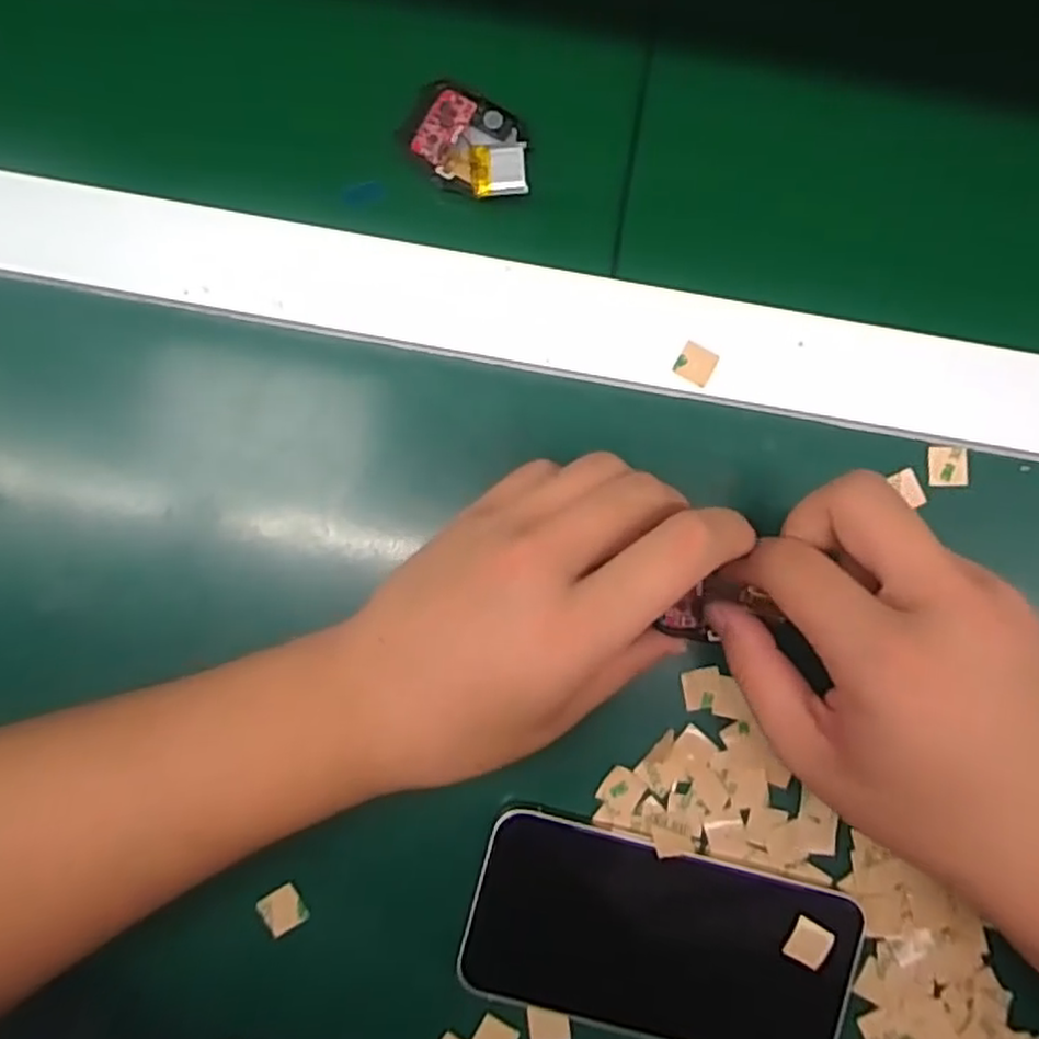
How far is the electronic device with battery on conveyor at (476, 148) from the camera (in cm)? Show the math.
Endpoints: (408, 141), (528, 141)
Physical size ~ 4.7 cm
Size in pixels = 528 - 408 = 120 px
Focal length ~ 760 px
Distance = focal length * physical size / size in pixels = 760 * 4.7 / 120 = 29.8 cm
